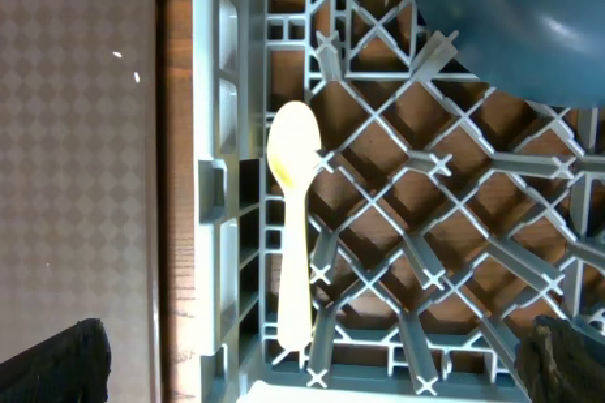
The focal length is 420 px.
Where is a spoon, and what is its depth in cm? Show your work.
Position in the image: (294, 142)
Opposite edges: (293, 102), (293, 350)
Apparent span = 350 - 102 = 248 px
Actual span: about 15.9 cm
Depth = focal length * actual span / apparent span = 420 * 15.9 / 248 = 26.9 cm
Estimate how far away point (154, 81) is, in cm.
28.7
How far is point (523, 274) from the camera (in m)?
0.211
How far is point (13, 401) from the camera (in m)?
0.067
